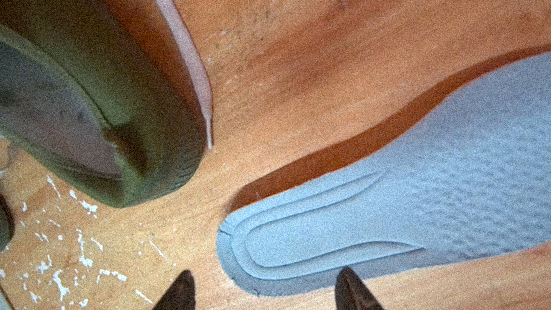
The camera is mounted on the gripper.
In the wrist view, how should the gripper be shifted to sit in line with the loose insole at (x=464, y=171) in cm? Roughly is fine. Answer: right by 10 centimetres / up by 1 centimetre
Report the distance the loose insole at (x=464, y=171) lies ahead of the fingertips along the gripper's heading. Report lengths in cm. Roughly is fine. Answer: 5 centimetres
